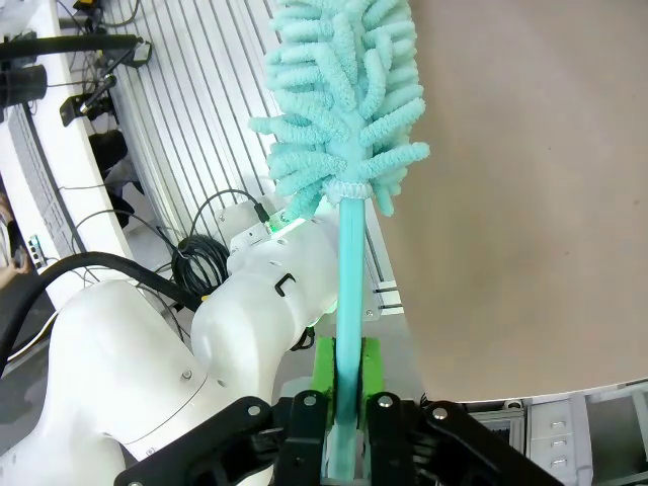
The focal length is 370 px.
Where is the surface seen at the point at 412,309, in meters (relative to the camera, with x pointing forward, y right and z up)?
(0.393, 0.106, -0.063)

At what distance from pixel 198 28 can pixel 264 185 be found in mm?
286

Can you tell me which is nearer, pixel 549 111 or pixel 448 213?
pixel 549 111

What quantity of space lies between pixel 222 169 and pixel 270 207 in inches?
4.58

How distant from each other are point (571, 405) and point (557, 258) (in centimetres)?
99.4

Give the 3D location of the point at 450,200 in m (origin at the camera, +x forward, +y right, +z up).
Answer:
(0.324, 0.124, 0.047)

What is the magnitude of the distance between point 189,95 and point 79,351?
49.0cm

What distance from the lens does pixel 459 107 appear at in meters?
0.28

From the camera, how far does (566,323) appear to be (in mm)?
310

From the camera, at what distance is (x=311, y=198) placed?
5.38 inches

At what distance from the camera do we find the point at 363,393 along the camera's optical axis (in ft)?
0.36

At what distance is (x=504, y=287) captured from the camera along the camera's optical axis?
1.087 feet

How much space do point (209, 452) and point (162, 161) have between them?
0.69 m

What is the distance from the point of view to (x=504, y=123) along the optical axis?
269mm

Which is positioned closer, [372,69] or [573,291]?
[372,69]

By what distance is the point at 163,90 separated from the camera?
591 mm

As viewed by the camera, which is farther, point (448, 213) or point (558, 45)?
point (448, 213)

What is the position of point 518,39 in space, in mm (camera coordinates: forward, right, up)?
(231, 163, 170)

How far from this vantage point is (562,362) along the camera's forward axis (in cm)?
32.8

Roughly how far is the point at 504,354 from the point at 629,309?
0.489 feet

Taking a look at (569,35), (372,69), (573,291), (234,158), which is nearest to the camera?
(372,69)

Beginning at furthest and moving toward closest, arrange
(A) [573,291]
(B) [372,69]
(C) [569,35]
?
(A) [573,291]
(C) [569,35]
(B) [372,69]

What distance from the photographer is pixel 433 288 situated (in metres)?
0.37
